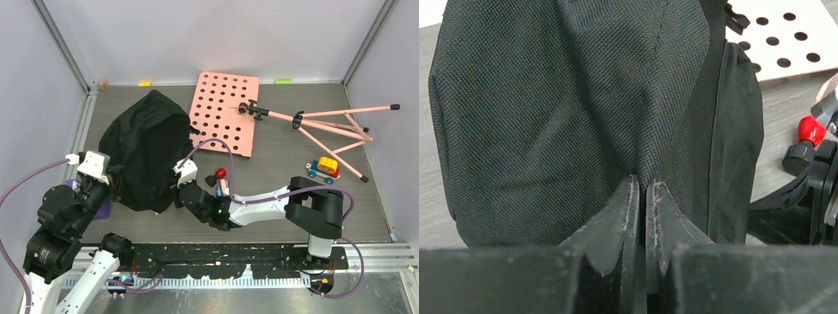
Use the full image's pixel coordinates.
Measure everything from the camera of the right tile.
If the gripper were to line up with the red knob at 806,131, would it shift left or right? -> Right.
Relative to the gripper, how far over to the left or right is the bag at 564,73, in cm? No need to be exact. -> 3 cm to the left.
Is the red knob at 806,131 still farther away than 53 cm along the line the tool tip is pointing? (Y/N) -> N.
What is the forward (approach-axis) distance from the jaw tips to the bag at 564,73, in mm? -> 36 mm.
